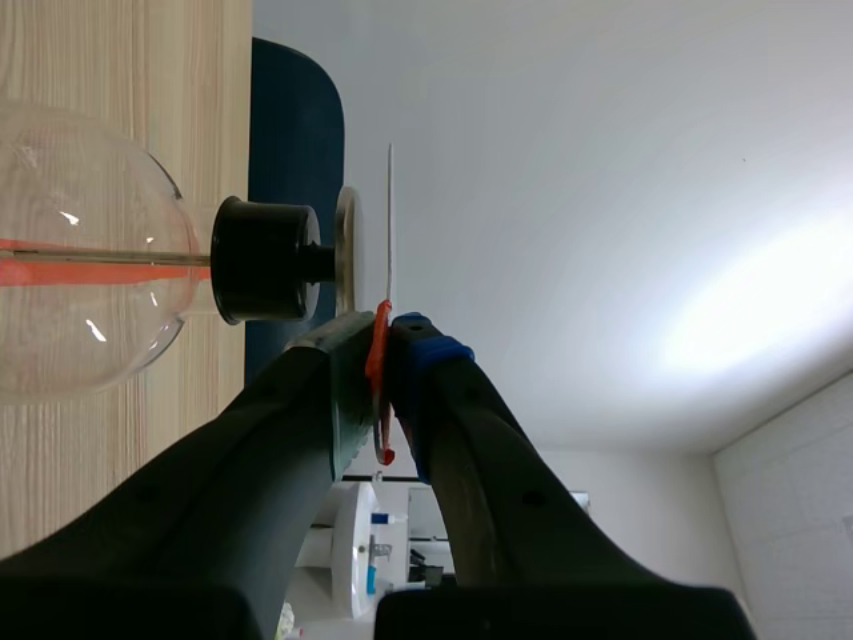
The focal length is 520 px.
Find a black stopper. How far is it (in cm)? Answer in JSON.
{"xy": [271, 263], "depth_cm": 14.8}
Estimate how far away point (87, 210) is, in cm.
14.5
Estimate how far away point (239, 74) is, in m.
0.499
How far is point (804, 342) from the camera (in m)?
1.632
